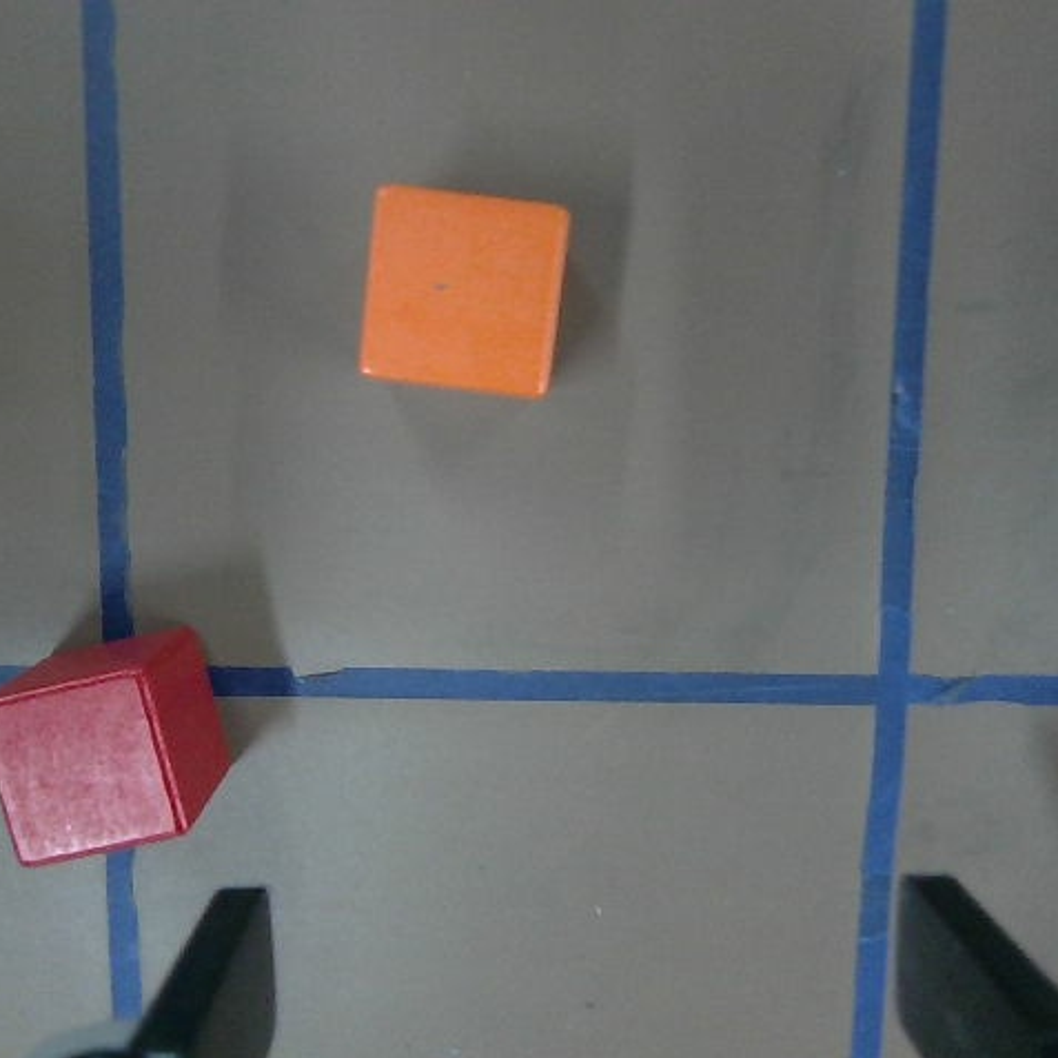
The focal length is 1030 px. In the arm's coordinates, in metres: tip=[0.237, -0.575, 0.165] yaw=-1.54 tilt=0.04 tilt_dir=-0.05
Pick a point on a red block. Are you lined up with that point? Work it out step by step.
Red block: pixel (105, 741)
Where the gripper would land: (539, 675)
Offset right in the picture: about -0.119 m
Offset up in the picture: about -0.005 m
Picture right, in the arm's axes = (cos(yaw), sin(yaw)) = (cos(-1.54), sin(-1.54)) = (0.031, -1.000)
Picture up, in the arm's axes = (-sin(yaw), cos(yaw)) = (1.000, 0.031)
Move = offset right * picture right + offset up * picture up = -0.119 * (0.031, -1.000) + (-0.005) * (1.000, 0.031) = (-0.009, 0.119) m
Goal = tip + move = (0.237, -0.575) + (-0.009, 0.119) = (0.228, -0.456) m
Length of the move = sqrt((-0.009)^2 + 0.119^2) = 0.119 m
Lined up (within 0.02 m)? 0.119 >= 0.02, so no
